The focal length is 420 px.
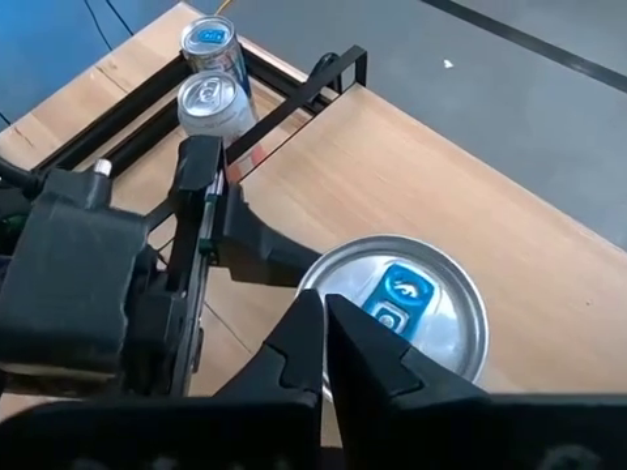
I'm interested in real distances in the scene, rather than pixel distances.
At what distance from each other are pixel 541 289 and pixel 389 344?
8.22 inches

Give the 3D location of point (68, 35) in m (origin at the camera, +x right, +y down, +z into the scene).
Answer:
(-1.150, -0.936, 1.910)

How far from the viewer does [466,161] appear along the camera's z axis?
11.44 inches

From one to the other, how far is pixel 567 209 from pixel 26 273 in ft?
4.94

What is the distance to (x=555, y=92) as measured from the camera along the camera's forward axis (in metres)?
1.55

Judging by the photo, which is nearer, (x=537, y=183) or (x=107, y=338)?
(x=107, y=338)

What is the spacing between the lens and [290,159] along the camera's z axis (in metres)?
0.30

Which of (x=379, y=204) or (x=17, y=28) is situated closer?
(x=379, y=204)

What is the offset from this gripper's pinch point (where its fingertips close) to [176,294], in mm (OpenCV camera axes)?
(-58, 5, 53)

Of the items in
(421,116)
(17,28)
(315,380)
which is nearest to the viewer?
(315,380)

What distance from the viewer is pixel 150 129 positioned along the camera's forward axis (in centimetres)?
50.1

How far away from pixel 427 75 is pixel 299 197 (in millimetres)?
1537

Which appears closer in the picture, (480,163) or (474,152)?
(480,163)

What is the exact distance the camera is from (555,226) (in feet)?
0.87

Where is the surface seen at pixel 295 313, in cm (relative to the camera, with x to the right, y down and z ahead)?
(-0.4, 1.7, 8.9)

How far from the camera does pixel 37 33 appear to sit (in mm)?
1937

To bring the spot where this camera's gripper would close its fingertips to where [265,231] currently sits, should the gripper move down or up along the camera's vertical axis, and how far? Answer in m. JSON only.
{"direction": "up", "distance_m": 0.020}

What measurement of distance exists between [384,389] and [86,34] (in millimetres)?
2337

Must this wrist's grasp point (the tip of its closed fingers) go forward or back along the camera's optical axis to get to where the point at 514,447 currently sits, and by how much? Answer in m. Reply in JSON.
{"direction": "back", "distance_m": 0.073}

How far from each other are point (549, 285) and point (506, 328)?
0.123ft

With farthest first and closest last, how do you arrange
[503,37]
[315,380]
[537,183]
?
[503,37] > [537,183] > [315,380]

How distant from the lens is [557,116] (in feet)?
4.94

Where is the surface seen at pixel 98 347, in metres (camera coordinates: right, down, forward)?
(-0.061, 0.032, 0.116)

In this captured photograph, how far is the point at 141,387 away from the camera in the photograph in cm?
14.6

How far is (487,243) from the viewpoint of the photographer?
26.4cm

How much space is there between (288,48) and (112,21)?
2.880 ft

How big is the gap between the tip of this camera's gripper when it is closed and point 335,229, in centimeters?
16.7
